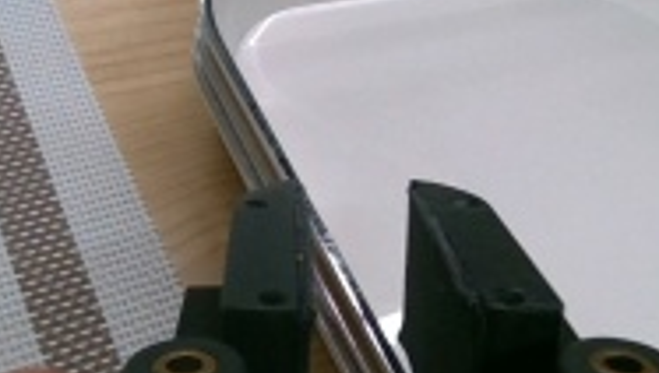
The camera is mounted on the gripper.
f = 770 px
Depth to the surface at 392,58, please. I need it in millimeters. About 178 mm from the camera.
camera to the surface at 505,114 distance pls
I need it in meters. 0.178 m, roughly.
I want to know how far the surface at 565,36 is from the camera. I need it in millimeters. I'd say 198 mm.
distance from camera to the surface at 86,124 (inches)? Somewhere near 5.9 in.
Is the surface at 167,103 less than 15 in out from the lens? Yes
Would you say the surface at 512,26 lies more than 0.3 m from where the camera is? No
